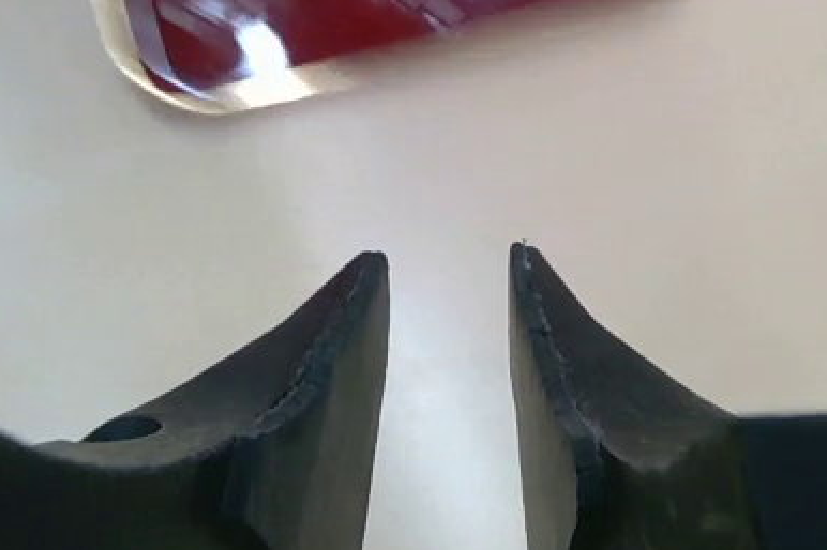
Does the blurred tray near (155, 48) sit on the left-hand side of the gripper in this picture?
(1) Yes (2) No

1

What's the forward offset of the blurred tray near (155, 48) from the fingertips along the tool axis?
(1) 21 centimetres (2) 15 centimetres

2

